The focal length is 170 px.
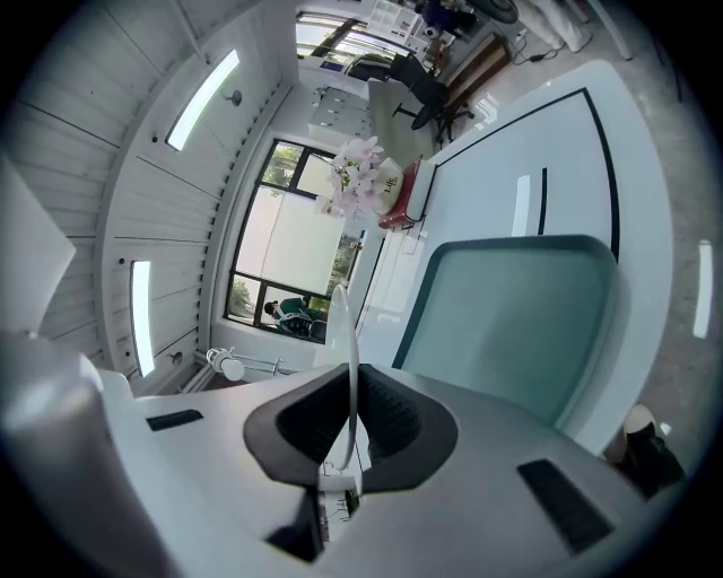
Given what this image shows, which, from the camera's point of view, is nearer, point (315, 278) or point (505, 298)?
point (505, 298)

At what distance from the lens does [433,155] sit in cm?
183.4

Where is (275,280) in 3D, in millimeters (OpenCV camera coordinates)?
(-1522, -57, 2925)

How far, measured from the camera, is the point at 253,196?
8.505 ft

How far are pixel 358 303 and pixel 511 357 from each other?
2.913 meters

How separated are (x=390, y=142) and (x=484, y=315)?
2609 millimetres

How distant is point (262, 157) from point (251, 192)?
67.0cm

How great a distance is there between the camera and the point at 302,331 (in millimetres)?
2422

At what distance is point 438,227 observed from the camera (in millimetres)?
301

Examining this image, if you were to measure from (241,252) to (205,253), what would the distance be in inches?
25.19

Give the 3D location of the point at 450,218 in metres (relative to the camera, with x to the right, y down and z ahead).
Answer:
(0.164, -0.117, 0.274)

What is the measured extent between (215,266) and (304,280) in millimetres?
1569

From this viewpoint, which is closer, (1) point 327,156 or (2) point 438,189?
(2) point 438,189

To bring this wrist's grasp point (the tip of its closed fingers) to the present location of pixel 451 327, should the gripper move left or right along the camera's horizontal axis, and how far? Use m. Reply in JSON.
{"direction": "right", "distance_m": 0.132}

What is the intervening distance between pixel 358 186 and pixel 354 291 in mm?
2633

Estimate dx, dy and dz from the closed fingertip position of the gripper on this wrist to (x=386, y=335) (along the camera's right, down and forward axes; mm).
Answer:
(74, 71, 283)

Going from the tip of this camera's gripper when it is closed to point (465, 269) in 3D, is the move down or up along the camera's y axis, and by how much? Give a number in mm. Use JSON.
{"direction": "up", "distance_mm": 73}

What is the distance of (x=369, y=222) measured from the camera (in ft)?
7.962

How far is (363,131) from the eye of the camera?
2.088m

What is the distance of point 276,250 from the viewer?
9.360 feet

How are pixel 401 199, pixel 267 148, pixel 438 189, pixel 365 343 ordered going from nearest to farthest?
pixel 438 189
pixel 401 199
pixel 365 343
pixel 267 148

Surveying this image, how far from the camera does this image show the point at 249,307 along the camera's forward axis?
2.911 m

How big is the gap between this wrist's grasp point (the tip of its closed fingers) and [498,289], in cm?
17.5

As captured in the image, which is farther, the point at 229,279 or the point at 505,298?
the point at 229,279

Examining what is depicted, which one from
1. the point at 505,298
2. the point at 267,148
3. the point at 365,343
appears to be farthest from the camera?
the point at 267,148

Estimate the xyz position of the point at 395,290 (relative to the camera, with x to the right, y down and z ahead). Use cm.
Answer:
(9.1, 1.7, 40.9)

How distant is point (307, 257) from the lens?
297.6 centimetres
